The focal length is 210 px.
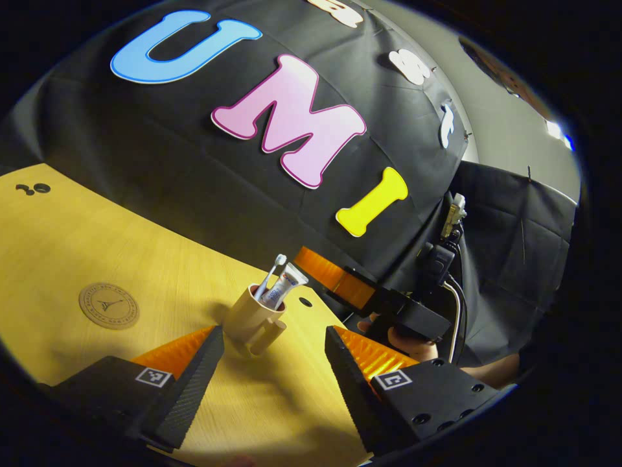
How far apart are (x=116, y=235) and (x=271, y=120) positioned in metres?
0.459

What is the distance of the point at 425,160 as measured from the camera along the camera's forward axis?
752mm

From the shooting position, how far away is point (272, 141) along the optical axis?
1.505 feet

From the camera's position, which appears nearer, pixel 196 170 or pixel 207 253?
pixel 196 170

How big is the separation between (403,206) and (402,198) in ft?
0.129

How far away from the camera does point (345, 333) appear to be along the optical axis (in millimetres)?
129

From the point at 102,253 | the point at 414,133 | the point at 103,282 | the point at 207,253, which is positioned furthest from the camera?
the point at 414,133

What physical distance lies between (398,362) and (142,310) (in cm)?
32.3

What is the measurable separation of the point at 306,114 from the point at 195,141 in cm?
28.2

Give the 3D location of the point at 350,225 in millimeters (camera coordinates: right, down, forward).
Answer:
(141, -33, 731)

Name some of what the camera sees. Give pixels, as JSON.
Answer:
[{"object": "wooden desktop", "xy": [57, 246]}]

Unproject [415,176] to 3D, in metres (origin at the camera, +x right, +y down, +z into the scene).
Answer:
(0.445, -0.267, 0.765)

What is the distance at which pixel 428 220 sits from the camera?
3.132ft

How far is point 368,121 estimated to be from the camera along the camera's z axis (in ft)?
1.797

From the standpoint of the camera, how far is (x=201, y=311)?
315mm

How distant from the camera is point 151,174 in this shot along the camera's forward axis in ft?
1.207

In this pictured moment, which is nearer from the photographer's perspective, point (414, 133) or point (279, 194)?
point (279, 194)

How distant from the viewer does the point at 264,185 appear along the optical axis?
52.0cm
